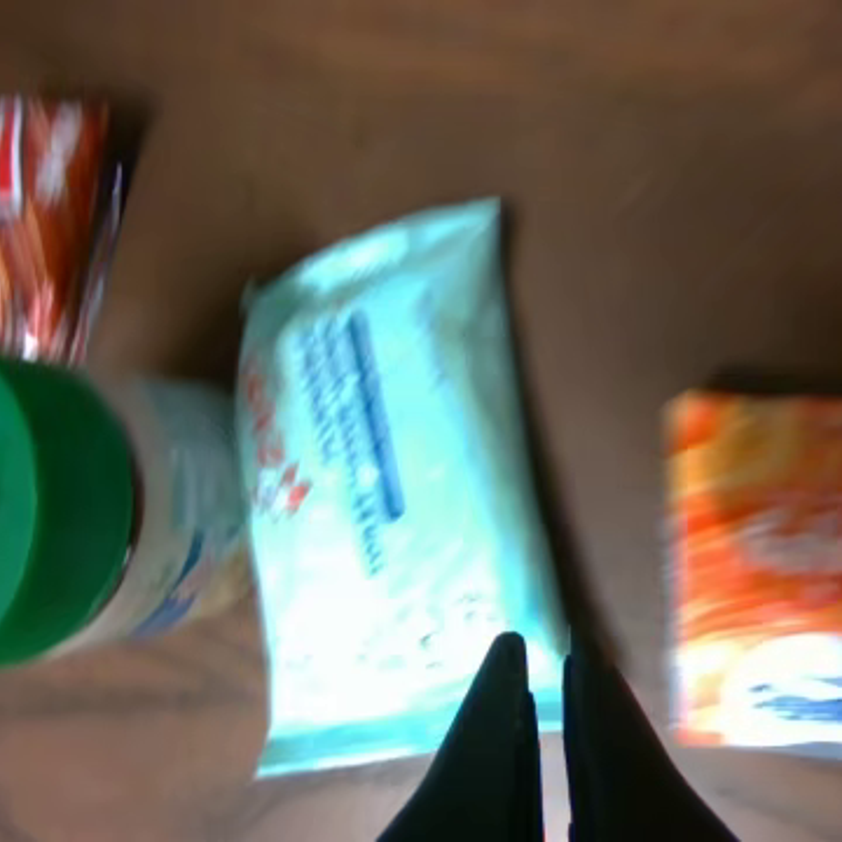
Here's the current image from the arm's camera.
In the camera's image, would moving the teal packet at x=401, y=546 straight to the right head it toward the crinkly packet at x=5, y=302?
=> no
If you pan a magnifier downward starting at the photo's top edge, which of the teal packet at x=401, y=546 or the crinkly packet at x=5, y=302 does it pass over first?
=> the crinkly packet
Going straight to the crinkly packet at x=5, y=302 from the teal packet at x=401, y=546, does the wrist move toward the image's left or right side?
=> left
